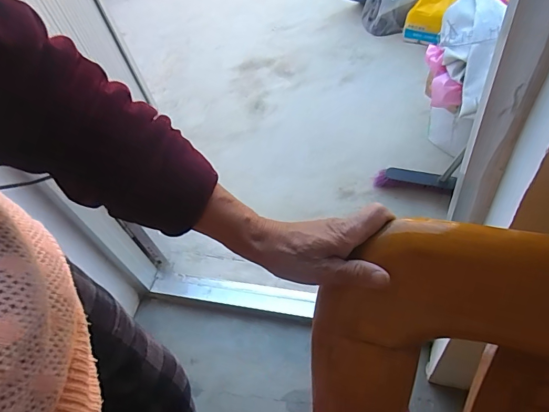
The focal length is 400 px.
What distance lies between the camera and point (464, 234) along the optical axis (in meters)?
0.327

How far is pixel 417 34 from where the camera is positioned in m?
1.886

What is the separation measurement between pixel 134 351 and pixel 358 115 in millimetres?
1255

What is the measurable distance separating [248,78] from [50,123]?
173.7cm

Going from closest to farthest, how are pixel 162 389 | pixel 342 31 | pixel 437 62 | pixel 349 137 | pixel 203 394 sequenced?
1. pixel 162 389
2. pixel 203 394
3. pixel 437 62
4. pixel 349 137
5. pixel 342 31

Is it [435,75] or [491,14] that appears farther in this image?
[435,75]

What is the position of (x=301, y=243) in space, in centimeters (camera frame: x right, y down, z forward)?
(2.3, 3.2, 33.5)

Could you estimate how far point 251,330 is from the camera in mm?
1136

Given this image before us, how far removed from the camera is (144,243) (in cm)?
117.2

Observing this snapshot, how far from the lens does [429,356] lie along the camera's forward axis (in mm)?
982

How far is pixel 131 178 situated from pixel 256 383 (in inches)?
34.61

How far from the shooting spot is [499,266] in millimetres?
310

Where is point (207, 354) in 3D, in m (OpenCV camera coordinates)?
(-0.185, 0.414, 1.117)

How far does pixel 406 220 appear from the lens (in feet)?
1.159

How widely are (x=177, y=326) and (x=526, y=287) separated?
103.5 centimetres

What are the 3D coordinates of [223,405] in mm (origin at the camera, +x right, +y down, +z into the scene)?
(-129, 513, 1025)

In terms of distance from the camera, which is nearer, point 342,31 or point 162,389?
point 162,389

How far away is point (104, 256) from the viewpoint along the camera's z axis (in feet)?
3.491

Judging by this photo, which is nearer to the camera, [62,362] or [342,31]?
[62,362]

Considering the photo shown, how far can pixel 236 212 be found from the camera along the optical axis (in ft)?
1.106

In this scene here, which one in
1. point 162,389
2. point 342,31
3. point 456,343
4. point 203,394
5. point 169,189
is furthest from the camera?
point 342,31

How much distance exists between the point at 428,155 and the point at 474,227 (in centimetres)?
110.6

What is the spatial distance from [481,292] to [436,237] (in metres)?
0.056
